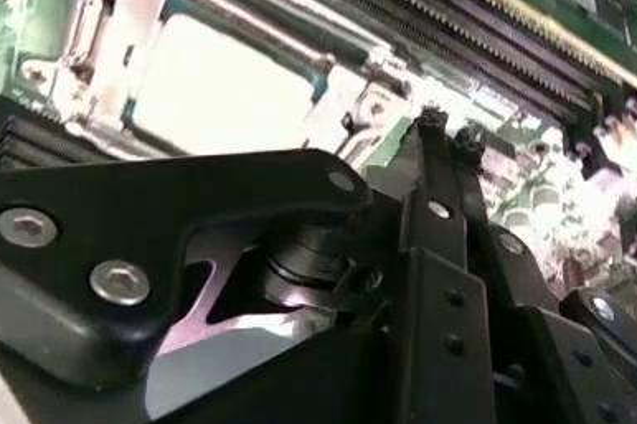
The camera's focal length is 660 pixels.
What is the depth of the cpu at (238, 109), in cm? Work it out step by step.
Real span ≈ 4.3 cm
Opposite edges: (148, 64), (300, 140)
Apparent span = √((300 − 148)² + (140 − 64)²) = 170 px
Distance from the camera = focal length × real span ÷ apparent span = 660 × 4.3 ÷ 170 = 16.7 cm
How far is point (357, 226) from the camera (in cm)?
11.0
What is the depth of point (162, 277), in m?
0.08
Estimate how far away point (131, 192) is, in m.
0.09
